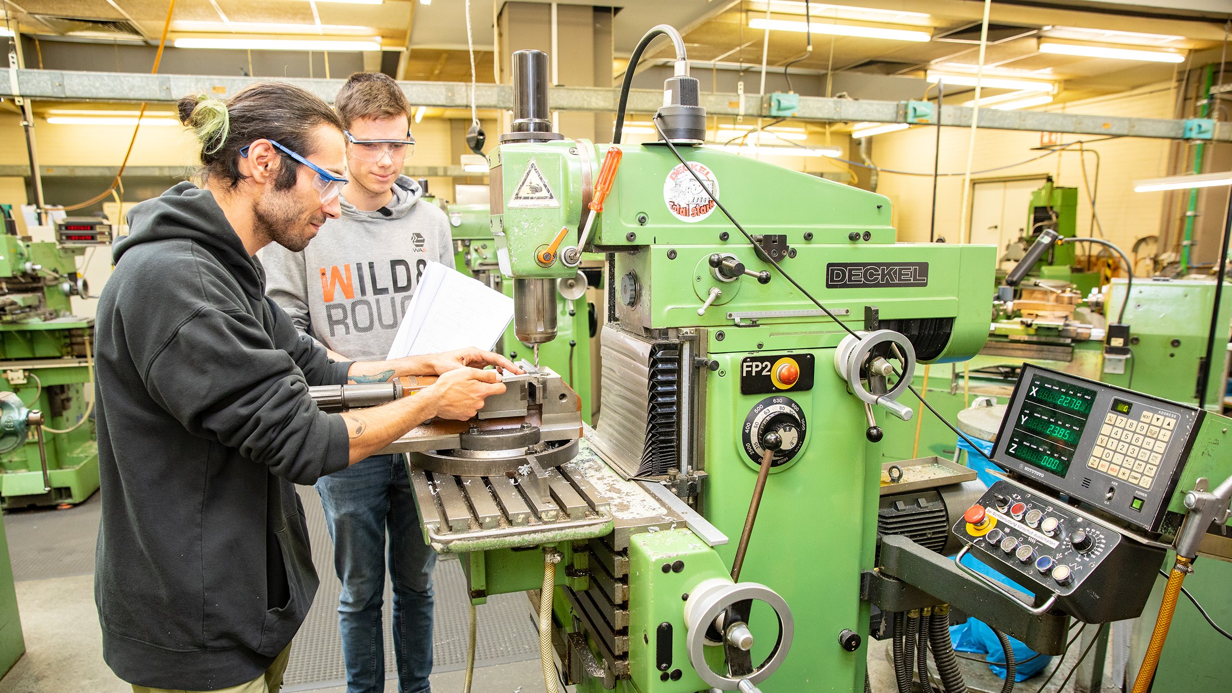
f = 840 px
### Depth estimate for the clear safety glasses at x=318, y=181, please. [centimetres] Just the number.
112.6

